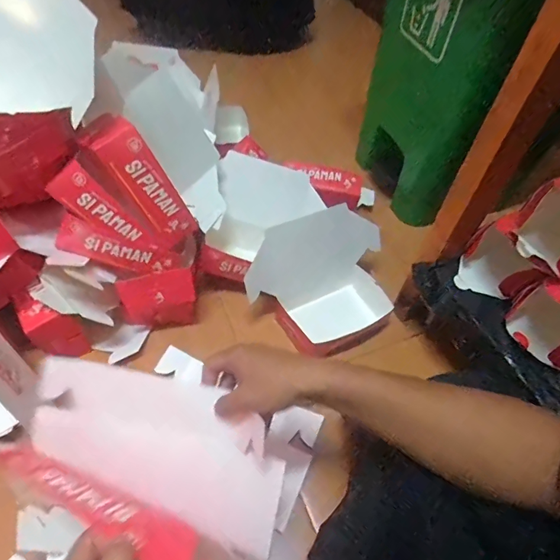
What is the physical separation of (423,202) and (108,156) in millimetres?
760

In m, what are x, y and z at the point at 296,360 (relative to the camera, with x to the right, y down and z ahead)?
(0.017, 0.080, 0.418)

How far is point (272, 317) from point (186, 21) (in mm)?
1280

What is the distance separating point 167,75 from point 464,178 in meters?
0.786

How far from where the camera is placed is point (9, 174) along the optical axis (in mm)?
526

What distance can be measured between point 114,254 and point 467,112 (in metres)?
0.636

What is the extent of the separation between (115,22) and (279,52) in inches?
25.95

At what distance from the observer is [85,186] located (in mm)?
559

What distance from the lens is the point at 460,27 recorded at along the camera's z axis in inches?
26.41

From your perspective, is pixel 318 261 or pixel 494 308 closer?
pixel 494 308

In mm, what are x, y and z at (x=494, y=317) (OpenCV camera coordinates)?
(314, 55, 610)

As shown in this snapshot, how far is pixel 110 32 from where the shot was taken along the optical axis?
1.570 metres

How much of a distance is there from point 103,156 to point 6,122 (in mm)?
111

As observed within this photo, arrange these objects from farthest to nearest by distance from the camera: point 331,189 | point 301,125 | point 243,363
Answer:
1. point 301,125
2. point 331,189
3. point 243,363

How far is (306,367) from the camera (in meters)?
0.410

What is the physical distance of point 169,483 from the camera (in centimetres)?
47.7

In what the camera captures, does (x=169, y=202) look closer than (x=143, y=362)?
Yes

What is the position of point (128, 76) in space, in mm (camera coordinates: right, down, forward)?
(-370, -498, 1018)

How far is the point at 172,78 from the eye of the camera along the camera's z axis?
3.398 feet

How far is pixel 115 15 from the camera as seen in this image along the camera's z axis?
5.055 feet

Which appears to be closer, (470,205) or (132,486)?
(132,486)

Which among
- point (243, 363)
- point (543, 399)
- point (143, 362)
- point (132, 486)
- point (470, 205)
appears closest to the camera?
point (243, 363)

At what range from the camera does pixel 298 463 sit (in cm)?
60.2
